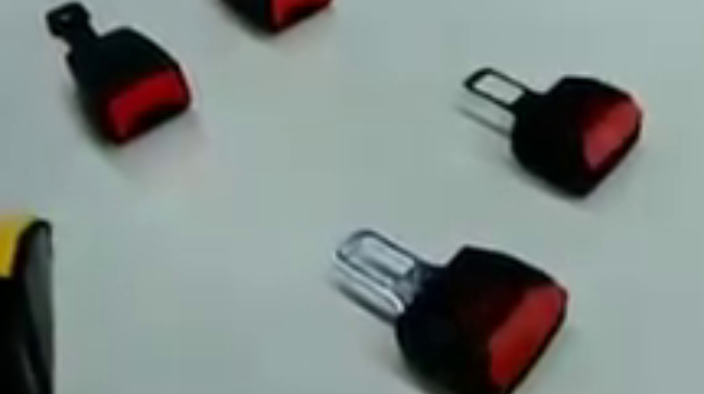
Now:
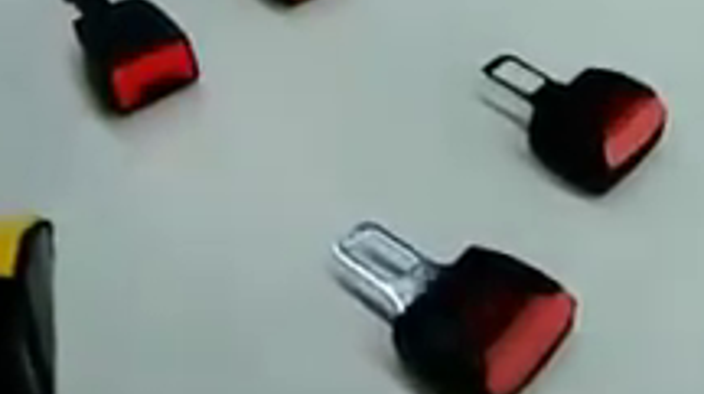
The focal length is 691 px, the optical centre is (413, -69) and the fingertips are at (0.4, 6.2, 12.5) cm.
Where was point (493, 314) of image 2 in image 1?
[489, 311]
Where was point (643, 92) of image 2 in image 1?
[619, 97]
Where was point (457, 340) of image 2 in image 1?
[455, 337]
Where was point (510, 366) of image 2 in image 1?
[508, 359]
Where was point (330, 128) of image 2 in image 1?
[321, 146]
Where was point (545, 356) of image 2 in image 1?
[541, 349]
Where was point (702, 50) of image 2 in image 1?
[675, 56]
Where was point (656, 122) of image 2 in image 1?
[633, 125]
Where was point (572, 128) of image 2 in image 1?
[552, 134]
